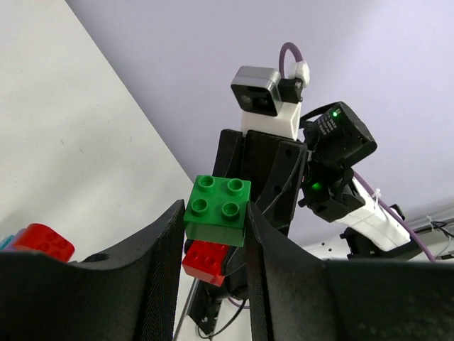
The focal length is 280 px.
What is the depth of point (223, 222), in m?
0.135
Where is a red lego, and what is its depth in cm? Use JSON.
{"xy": [38, 237], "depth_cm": 31.2}
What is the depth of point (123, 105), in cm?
67.5
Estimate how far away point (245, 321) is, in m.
0.769
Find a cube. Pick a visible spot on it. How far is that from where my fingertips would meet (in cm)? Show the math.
Where the fingertips would meet: pixel (214, 205), depth ≈ 14.9 cm
Cube: pixel (215, 214), depth ≈ 13.8 cm
Forward = object depth - fingertip depth = 13.8 - 14.9 = -1.1 cm
Right of the fingertips ≈ 0.1 cm
Down from the fingertips ≈ 0.3 cm
Distance = √(forward² + right² + down²) = √((-1.1)² + 0.1² + 0.3²) = 1.1 cm
